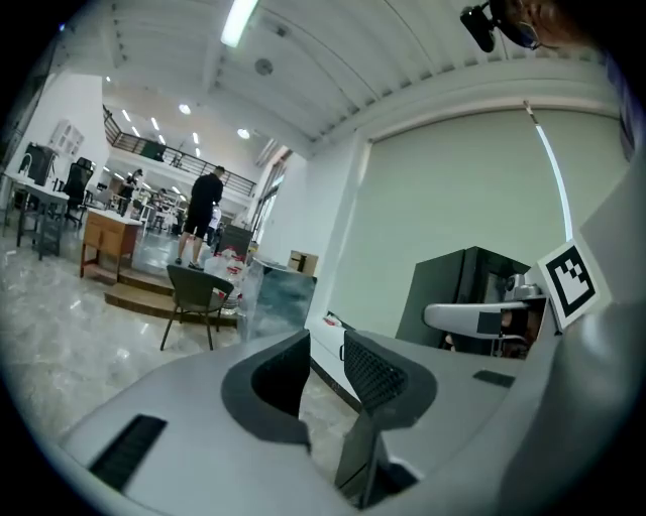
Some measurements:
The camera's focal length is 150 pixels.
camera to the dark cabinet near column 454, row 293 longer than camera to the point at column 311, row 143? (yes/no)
No.

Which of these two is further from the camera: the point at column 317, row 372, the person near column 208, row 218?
The person near column 208, row 218.

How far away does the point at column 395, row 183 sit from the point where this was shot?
About 1.277 m.

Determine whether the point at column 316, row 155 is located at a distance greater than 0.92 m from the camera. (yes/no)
Yes.

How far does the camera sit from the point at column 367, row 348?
About 0.075 m.

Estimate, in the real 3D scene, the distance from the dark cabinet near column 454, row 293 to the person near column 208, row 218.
About 2.772 m.

